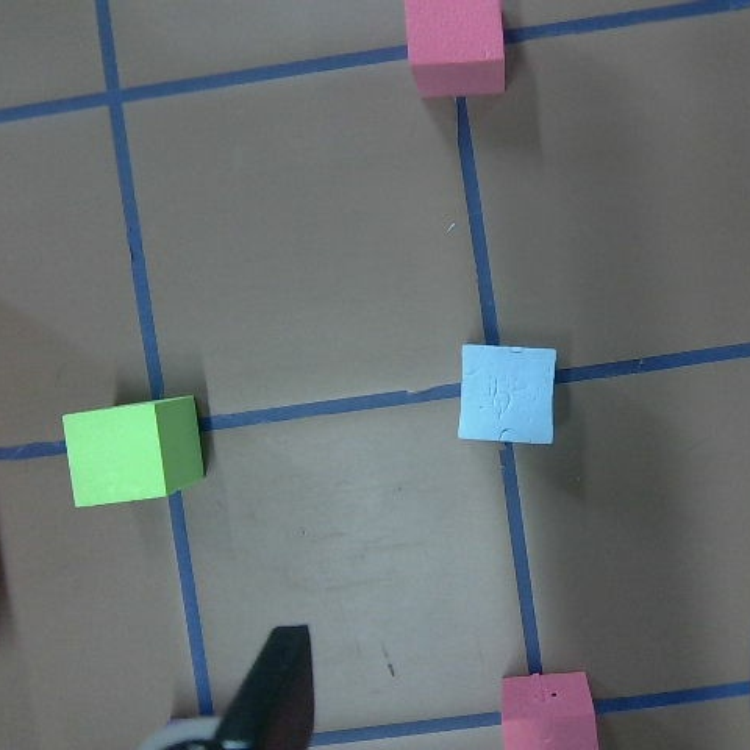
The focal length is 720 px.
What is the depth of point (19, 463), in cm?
51.2
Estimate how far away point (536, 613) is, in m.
0.509
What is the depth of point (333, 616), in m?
0.514
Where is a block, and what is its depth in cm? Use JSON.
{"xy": [135, 452], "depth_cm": 45.4}
